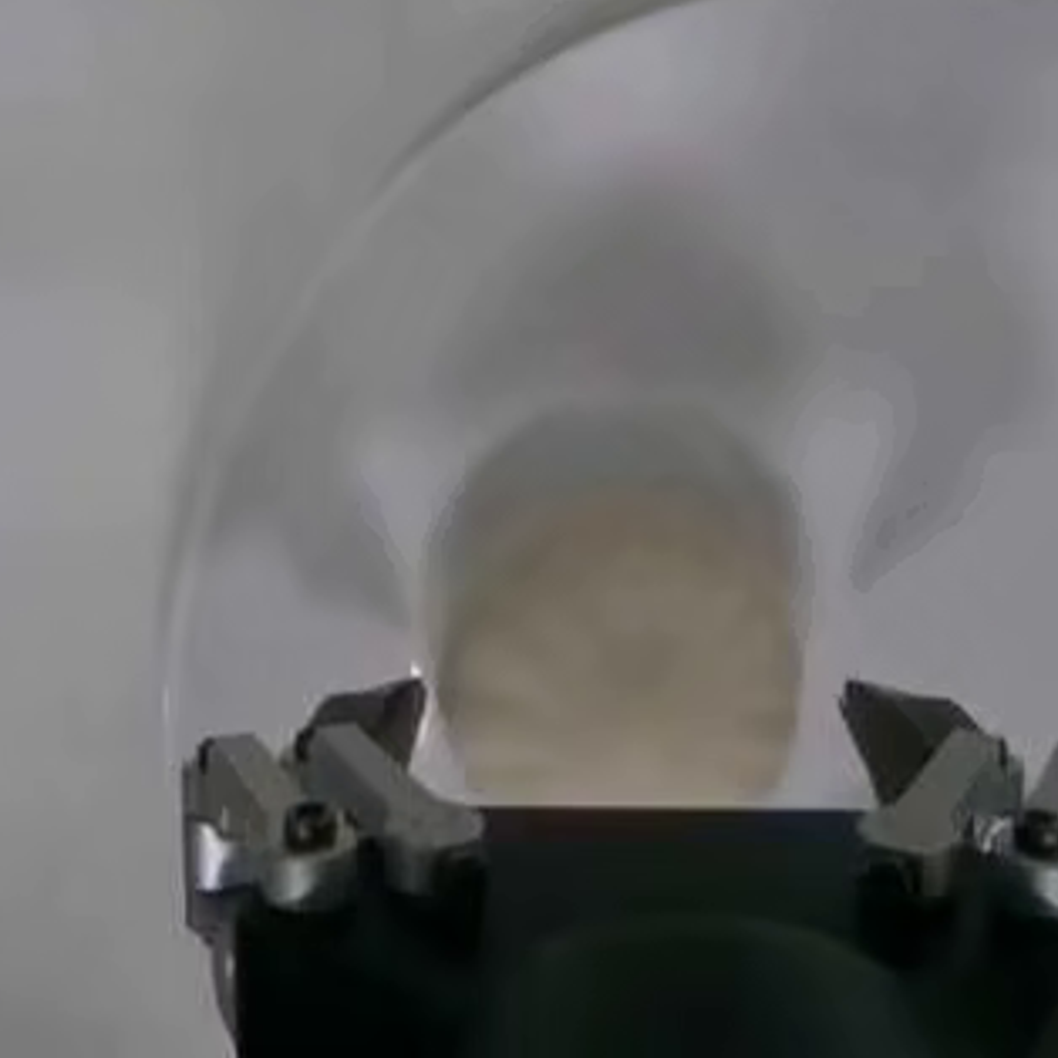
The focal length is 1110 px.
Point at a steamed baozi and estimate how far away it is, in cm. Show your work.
Pixel: (614, 635)
Edge pixels: (443, 646), (796, 646)
Size in pixels = 796 − 443 = 353 px
Actual size ≈ 8.2 cm
Distance = focal length × actual size ÷ size in pixels = 1110 × 8.2 ÷ 353 = 25.8 cm
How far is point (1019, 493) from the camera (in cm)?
26.3
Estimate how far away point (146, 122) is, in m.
0.250
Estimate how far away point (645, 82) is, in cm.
23.4
